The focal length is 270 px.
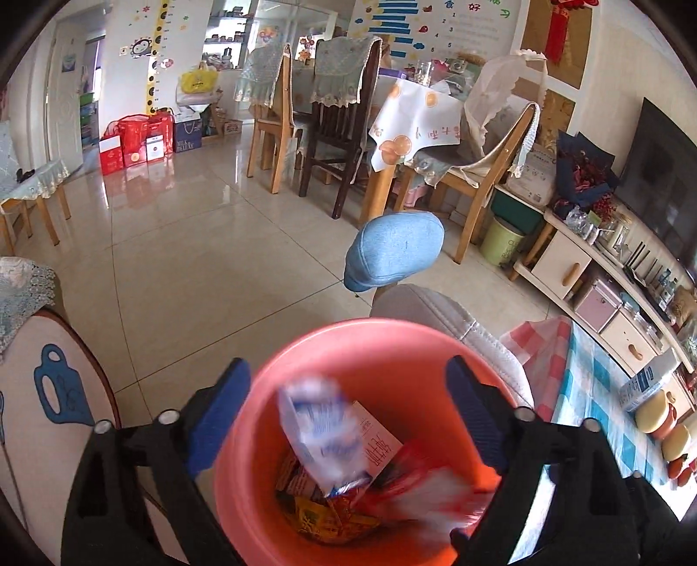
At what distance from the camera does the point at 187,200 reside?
4.298 feet

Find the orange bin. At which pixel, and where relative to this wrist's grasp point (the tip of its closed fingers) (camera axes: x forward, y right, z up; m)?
(304, 348), offset (0.056, -0.032, -0.008)

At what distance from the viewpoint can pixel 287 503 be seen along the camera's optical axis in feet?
0.741

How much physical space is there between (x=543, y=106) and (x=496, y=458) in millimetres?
1756

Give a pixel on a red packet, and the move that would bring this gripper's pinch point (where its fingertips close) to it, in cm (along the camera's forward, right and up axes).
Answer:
[417, 492], offset (8.6, 7.2, -18.1)

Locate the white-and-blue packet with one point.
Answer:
(320, 435)

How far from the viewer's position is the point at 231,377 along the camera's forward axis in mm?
90

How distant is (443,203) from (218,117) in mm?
2503

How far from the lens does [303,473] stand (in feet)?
0.809

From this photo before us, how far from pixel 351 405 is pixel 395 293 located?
0.154m

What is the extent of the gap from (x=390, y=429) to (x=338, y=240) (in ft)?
3.358

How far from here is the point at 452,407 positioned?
0.218 meters

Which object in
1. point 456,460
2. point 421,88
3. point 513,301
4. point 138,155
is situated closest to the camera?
point 456,460

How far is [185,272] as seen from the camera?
0.896 meters

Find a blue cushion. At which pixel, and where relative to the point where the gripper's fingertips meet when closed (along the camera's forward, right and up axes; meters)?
(394, 250), offset (0.310, 0.074, 0.098)

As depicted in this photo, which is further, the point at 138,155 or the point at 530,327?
the point at 138,155

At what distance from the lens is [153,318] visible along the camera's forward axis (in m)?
0.714

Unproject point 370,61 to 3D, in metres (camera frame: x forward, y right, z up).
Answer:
(0.784, 0.082, 0.909)

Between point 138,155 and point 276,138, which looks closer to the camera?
point 276,138

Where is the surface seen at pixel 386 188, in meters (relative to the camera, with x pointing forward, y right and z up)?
(1.176, 0.168, 0.463)

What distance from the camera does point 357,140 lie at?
3.544 feet
